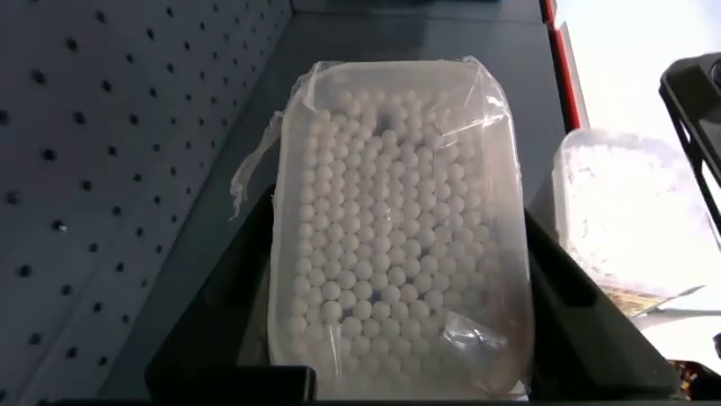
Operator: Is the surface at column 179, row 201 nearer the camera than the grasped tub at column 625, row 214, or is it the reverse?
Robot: The grasped tub at column 625, row 214
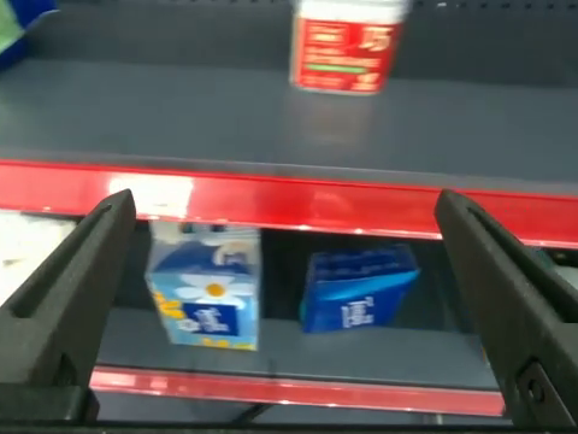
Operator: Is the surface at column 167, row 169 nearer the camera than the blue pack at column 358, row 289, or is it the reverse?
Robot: The surface at column 167, row 169
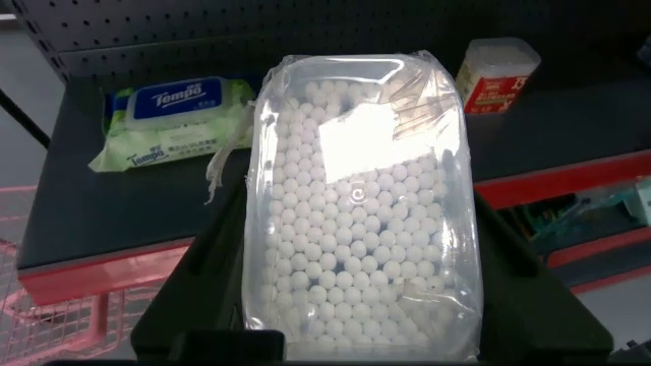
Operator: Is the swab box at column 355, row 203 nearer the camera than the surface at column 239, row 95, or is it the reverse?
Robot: The swab box at column 355, row 203
